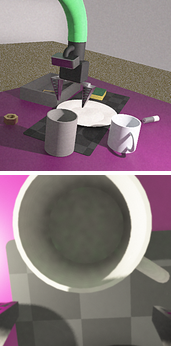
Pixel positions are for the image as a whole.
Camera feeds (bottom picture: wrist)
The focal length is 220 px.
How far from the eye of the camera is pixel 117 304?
245 millimetres

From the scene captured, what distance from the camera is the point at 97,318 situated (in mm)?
248

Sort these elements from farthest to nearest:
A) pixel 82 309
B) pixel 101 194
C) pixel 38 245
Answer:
pixel 82 309 > pixel 101 194 > pixel 38 245

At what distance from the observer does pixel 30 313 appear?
25.0 cm

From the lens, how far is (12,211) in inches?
9.27

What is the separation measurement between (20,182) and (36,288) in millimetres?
112

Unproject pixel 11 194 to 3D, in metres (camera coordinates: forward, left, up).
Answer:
(0.233, 0.076, 0.069)

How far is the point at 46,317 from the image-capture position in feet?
0.820

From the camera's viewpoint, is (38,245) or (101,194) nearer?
(38,245)

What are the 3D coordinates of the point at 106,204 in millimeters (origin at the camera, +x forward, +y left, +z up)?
(226, -21, 56)

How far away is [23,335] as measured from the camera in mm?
254

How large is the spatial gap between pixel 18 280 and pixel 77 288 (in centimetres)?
12.6

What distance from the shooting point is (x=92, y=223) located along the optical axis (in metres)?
0.229

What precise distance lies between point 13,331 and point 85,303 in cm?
9.1

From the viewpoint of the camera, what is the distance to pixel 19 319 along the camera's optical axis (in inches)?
9.89

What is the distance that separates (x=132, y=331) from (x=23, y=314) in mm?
126

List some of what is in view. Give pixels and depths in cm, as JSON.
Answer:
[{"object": "mug", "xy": [84, 223], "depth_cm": 22.9}]
